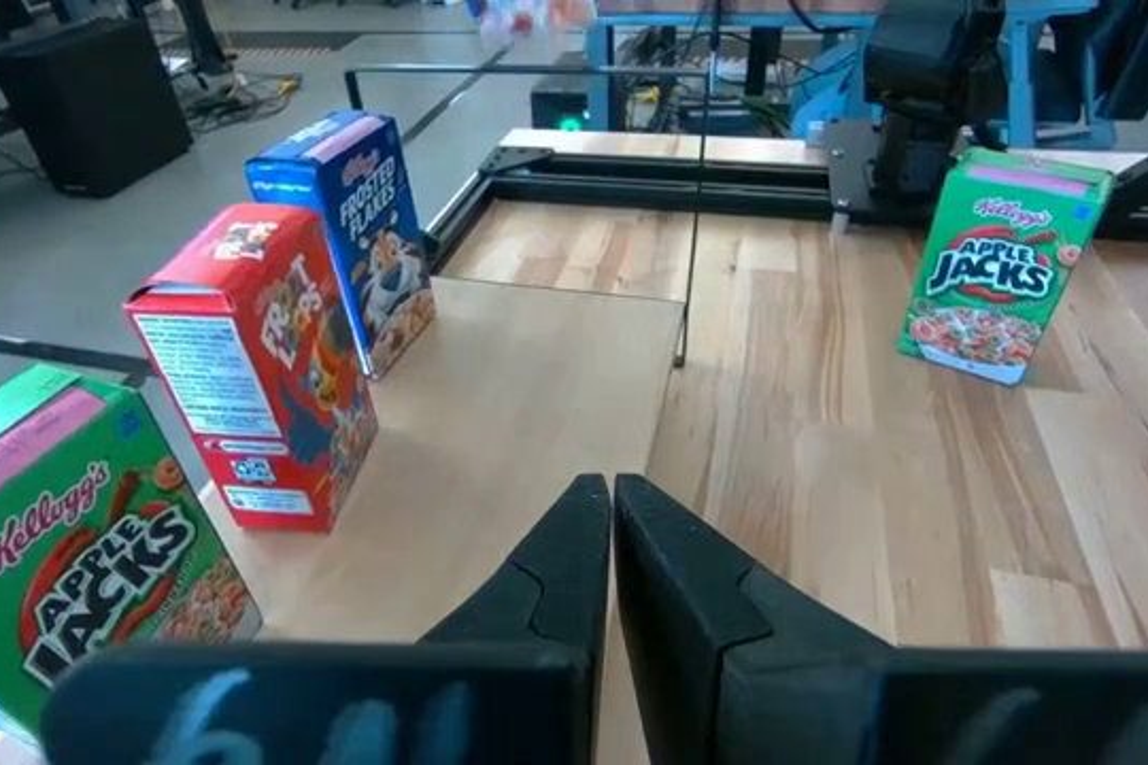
> The length of the green cereal box at (1019,211) is what? [inches]
4.9
> Give the depth of the blue box at (332,171) relative to the camera. [inches]
12.5
> Please report the distance between the lens and the green cereal box at (1019,211). [inches]
14.1
